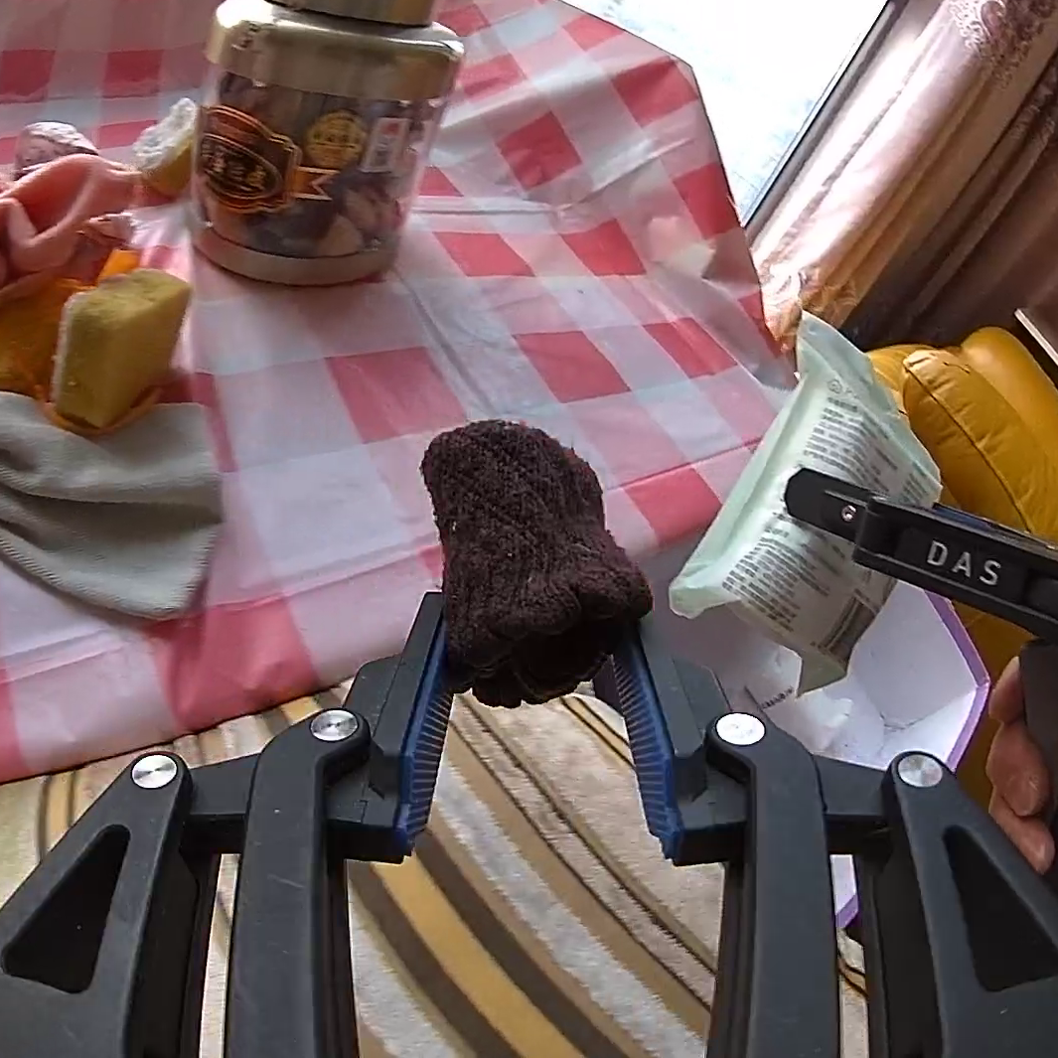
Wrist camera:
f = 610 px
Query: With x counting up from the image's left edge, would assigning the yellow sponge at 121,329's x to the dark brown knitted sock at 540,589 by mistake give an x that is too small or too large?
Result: Too small.
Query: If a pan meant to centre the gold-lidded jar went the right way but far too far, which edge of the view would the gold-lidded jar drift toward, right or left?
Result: Right.
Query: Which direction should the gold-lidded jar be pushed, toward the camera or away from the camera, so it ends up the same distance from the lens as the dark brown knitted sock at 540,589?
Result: Toward the camera.
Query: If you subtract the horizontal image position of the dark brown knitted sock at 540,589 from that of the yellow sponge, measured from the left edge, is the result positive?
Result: No.
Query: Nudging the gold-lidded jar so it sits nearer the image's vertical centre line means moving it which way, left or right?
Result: Right.
